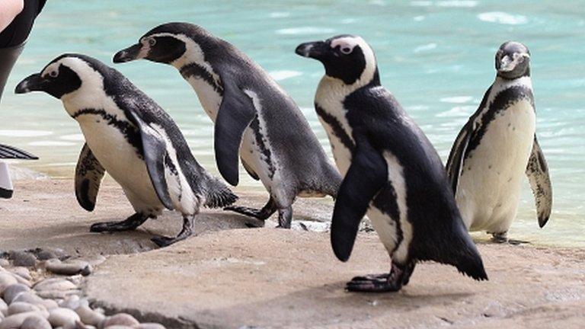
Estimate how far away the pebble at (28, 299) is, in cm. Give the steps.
Edges: (11, 301), (45, 307)
True span ≈ 9.2 cm
Span in pixels = sqrt((45 - 11)^2 + (307 - 301)^2) = 35 px
Focal length ≈ 2540 px
Distance = focal length * true span / span in pixels = 2540 * 9.2 / 35 = 667.7 cm
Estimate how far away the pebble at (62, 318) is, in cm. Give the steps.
Edges: (49, 313), (80, 321)
True span ≈ 8.2 cm
Span in pixels = sqrt((80 - 49)^2 + (321 - 313)^2) = 32 px
Distance = focal length * true span / span in pixels = 2540 * 8.2 / 32 = 650.9 cm
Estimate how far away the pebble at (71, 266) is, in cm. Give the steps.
Edges: (43, 266), (92, 269)
True span ≈ 14.8 cm
Span in pixels = sqrt((92 - 43)^2 + (269 - 266)^2) = 49 px
Distance = focal length * true span / span in pixels = 2540 * 14.8 / 49 = 767.2 cm
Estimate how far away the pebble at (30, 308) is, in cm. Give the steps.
Edges: (7, 310), (46, 310)
True span ≈ 10.2 cm
Span in pixels = 46 - 7 = 39 px
Distance = focal length * true span / span in pixels = 2540 * 10.2 / 39 = 664.3 cm
